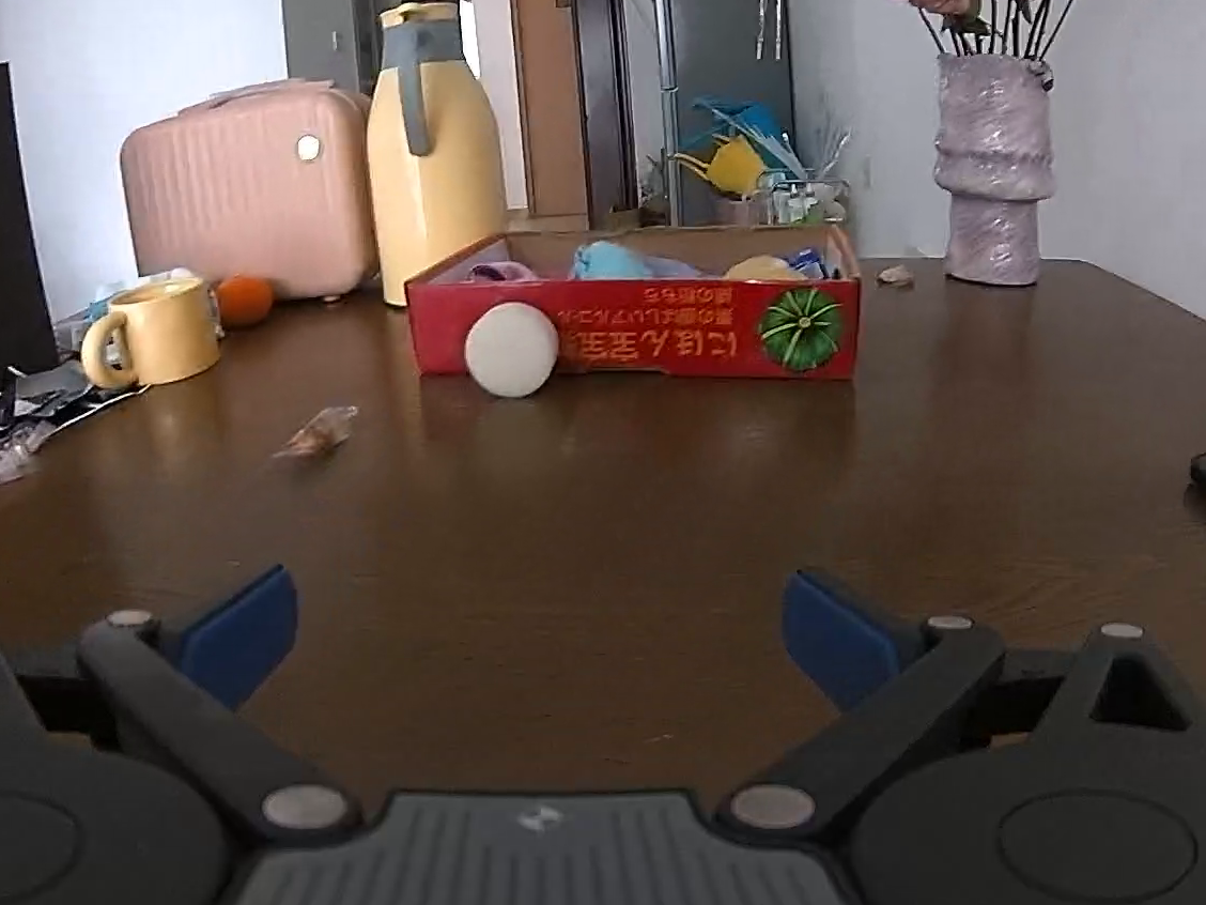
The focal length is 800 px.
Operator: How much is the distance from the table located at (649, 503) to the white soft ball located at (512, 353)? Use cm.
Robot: About 17.8 centimeters
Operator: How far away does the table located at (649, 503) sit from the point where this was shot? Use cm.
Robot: About 39.4 centimeters
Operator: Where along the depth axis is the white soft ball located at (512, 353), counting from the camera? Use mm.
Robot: About 535 millimeters
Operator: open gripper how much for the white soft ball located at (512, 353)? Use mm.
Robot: About 66 millimeters
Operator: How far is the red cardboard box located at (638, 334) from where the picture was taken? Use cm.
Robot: About 55.1 centimeters
